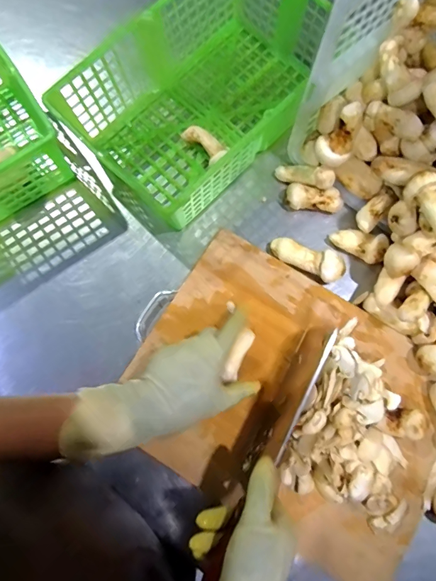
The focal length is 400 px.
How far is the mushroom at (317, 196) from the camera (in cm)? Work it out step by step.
Edges: (284, 195), (342, 201)
Physical size ≈ 8.0 cm
Size in pixels = √((342 - 284)² + (201 - 195)²) = 58 px
Depth = focal length · physical size / size in pixels = 400 · 8.0 / 58 = 55.2 cm
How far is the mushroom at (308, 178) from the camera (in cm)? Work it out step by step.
Edges: (275, 169), (335, 180)
Physical size ≈ 8.2 cm
Size in pixels = √((335 - 275)² + (180 - 169)²) = 61 px
Depth = focal length · physical size / size in pixels = 400 · 8.2 / 61 = 53.8 cm
